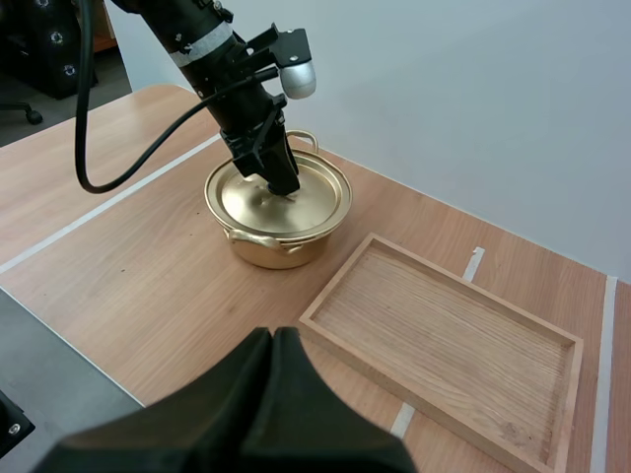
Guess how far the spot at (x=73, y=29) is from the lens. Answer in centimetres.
182.8cm.
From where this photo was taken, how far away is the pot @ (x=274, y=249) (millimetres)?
391mm.
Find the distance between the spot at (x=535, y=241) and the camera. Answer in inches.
20.8in.
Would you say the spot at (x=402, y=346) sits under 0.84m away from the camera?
Yes
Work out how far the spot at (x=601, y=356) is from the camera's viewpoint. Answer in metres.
Depth: 0.416m.
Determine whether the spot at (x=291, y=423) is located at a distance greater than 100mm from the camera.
No
